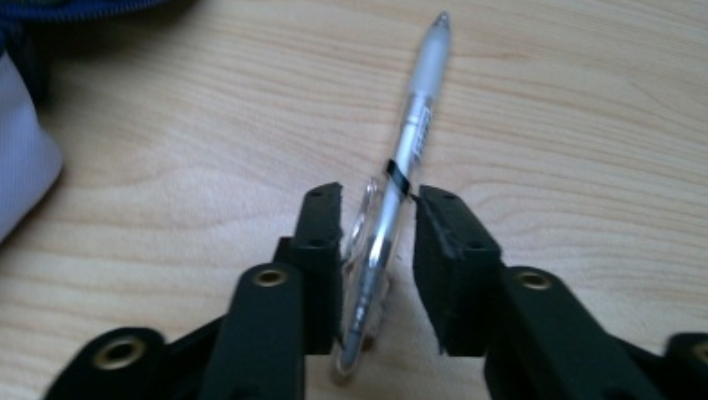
the pen seen at x=415, y=125 depth estimate: 14.5 cm.
camera-to-spot at pixel x=179, y=292 distance: 11.5 cm.
the spot at pixel x=170, y=71 camera range: 15.6 cm.
